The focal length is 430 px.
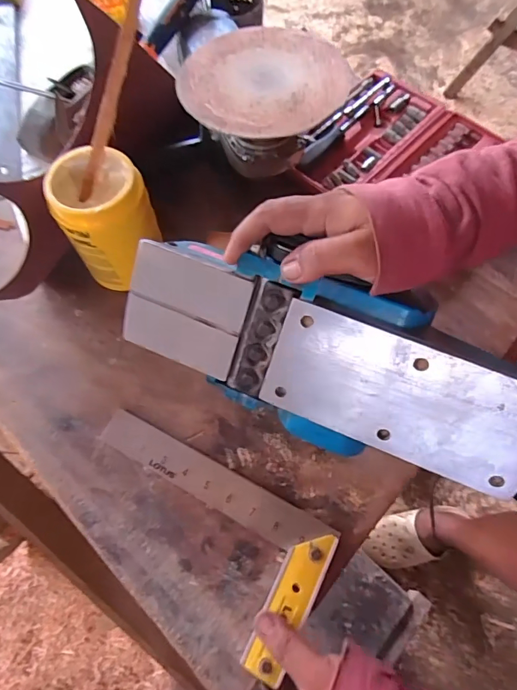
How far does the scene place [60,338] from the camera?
1.612ft

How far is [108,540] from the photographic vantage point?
422mm

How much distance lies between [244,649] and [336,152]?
0.566 metres

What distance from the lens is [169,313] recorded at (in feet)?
1.232

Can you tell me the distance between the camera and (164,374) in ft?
1.576

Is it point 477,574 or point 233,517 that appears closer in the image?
point 233,517

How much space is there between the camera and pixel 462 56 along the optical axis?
5.775 feet

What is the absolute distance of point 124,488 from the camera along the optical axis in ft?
1.437

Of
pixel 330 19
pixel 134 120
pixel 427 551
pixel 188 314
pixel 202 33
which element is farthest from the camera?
pixel 330 19

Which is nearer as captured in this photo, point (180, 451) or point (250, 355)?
point (250, 355)

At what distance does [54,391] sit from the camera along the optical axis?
0.472 m

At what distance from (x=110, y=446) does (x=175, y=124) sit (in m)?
0.386

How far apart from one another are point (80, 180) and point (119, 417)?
0.252m

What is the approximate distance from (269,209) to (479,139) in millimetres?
435

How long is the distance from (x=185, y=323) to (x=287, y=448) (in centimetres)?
17.2

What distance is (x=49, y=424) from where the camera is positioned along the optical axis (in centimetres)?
45.6

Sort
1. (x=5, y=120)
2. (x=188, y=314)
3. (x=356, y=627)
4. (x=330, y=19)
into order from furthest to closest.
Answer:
(x=330, y=19)
(x=356, y=627)
(x=5, y=120)
(x=188, y=314)

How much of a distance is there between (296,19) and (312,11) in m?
0.104

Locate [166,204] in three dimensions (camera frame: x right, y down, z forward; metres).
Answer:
(-0.121, -0.184, 0.551)

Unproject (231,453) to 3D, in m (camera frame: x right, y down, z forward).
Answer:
(-0.029, 0.110, 0.451)

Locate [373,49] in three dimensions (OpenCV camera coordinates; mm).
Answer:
(469, -1212, 1745)

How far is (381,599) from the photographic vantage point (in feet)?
3.148

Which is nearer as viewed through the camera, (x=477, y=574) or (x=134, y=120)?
(x=134, y=120)
